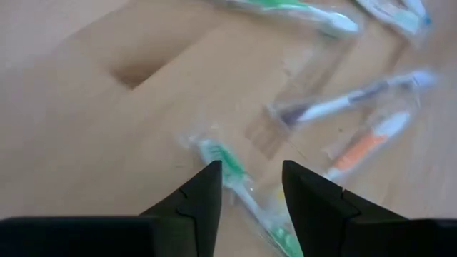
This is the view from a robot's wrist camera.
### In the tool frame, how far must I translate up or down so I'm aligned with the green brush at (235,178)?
Down: 2.1 centimeters.

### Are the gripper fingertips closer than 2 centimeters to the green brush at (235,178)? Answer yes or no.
No.

